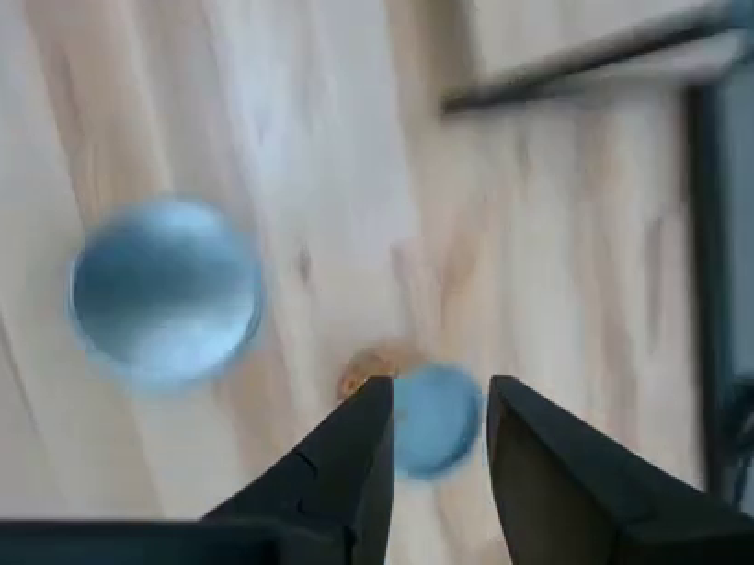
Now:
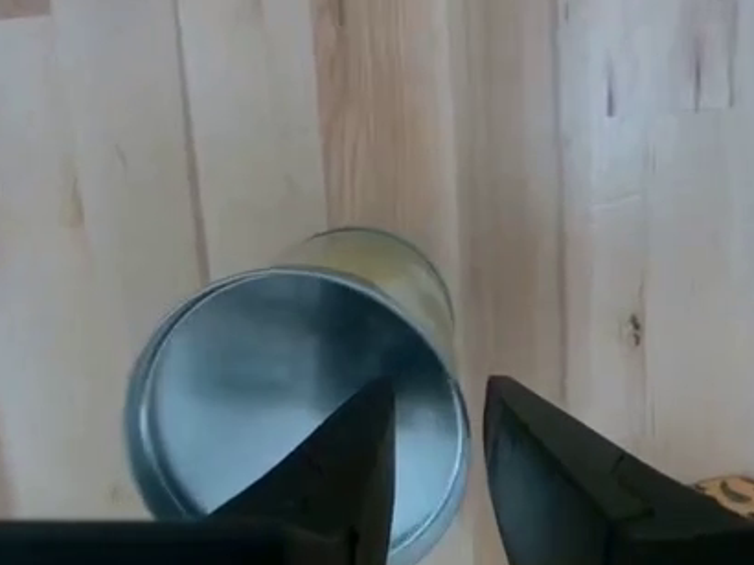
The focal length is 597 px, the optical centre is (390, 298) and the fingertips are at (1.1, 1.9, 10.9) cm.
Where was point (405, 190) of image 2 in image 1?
[138, 198]
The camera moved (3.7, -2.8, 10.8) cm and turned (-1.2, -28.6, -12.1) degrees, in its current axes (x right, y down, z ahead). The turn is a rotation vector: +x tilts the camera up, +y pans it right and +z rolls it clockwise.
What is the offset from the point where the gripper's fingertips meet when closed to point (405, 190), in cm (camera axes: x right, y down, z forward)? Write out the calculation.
Match in image 1: (138, 198)
Lens distortion: small
Without the rotation = (138, 198) rotated by (1.2, 28.6, 12.1) degrees = (473, 175)
Shift in x = 473 − 405 = 68 px
Pixels from centre = 473 − 390 = 83 px
Depth = (focal length × move right − pixels from centre × move ahead) ÷ shift = (597 × 3.7 − 83 × 10.8) ÷ 68 = (2208.9 − 896.4) ÷ 68 = 1312.5 ÷ 68 = 19.3 cm
Right of the camera = (x − centre x) × depth ÷ focal length = (405 − 390) × 19.3 ÷ 597 = 0.5 cm
Down from the camera = (y − centre y) × depth ÷ focal length = (190 − 298) × 19.3 ÷ 597 = -3.5 cm
From the fingertips = (right, down, depth) − fingertips = (0.5, -3.5, 19.3) − (1.1, 1.9, 10.9) = (-0.6, -5.4, 8.4) cm
If I closed now, would that point be between the fingertips? no
